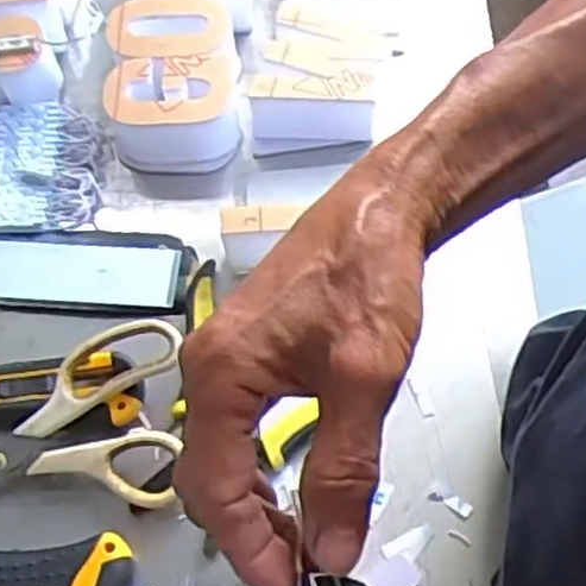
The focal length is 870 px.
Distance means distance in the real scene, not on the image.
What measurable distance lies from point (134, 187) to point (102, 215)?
1.20 inches

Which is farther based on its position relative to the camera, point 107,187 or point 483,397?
point 107,187

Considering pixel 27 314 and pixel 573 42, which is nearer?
pixel 573 42

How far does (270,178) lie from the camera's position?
0.594 meters

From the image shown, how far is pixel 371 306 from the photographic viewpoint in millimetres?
274

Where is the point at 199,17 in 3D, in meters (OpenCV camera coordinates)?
(-0.065, -0.190, 0.604)

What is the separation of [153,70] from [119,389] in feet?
0.724

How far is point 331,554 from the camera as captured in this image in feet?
0.900

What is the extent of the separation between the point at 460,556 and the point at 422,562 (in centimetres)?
2.0

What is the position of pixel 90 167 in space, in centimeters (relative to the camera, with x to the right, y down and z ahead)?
(-13.6, -8.5, 59.1)

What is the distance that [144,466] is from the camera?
0.504 metres

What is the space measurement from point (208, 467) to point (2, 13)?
1.486 ft

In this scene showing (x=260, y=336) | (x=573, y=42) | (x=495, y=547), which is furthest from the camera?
(x=495, y=547)

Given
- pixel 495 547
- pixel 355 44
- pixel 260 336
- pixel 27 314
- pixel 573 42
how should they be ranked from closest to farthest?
pixel 260 336 → pixel 573 42 → pixel 495 547 → pixel 27 314 → pixel 355 44

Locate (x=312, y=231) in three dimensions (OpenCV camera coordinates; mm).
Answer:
(6, -20, 288)

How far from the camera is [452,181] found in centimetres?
30.7

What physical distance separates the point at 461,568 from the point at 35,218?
0.340 metres

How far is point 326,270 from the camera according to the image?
277 mm

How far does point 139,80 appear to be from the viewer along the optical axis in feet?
1.905

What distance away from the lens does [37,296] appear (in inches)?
21.72

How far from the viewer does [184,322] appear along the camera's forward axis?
545 mm

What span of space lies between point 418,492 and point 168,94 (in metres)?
0.298

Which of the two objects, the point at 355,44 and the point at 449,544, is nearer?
the point at 449,544
